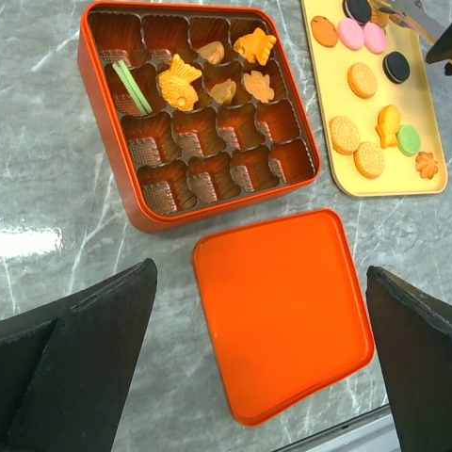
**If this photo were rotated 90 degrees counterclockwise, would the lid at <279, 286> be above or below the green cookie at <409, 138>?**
Below.

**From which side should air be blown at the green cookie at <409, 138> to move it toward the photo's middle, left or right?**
Right.

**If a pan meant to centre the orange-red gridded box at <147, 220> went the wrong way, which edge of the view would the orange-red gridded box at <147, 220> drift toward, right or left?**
Left.

